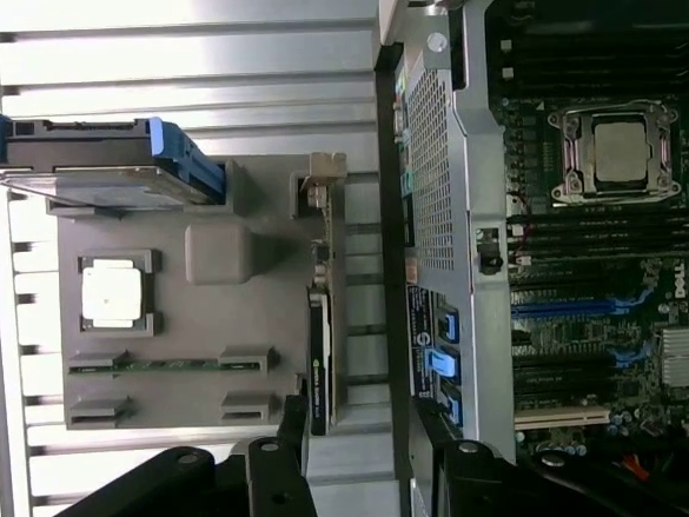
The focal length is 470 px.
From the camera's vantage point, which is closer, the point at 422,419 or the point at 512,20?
the point at 422,419

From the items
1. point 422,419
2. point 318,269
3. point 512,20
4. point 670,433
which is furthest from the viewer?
point 670,433

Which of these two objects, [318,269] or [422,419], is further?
[318,269]

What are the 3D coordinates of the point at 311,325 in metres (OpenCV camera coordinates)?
(-0.020, 0.041, 0.283)

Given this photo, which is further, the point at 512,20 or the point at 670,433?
the point at 670,433

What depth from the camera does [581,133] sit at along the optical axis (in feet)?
1.140

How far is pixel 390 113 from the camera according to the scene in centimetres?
34.6

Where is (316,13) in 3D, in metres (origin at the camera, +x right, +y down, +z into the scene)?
(-0.022, -0.191, 0.362)

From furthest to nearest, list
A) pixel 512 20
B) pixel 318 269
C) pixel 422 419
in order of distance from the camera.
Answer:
pixel 512 20 → pixel 318 269 → pixel 422 419

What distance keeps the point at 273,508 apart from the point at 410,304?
10.95 inches

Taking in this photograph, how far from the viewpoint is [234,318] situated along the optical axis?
35.7 cm

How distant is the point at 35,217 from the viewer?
1.165 feet

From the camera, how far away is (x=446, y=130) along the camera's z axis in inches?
8.73

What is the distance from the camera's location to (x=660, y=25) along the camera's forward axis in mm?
346

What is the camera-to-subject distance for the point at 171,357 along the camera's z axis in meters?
0.354

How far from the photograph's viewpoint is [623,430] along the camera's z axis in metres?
0.347

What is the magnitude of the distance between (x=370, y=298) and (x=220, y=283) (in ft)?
0.558

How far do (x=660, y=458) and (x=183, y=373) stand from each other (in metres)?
0.356

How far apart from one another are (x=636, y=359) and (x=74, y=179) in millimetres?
386

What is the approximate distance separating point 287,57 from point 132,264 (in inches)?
7.79

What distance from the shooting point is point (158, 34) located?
35.9 cm

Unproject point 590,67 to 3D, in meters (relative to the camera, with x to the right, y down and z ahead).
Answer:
(0.185, -0.143, 0.349)

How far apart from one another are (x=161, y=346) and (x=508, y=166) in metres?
0.297
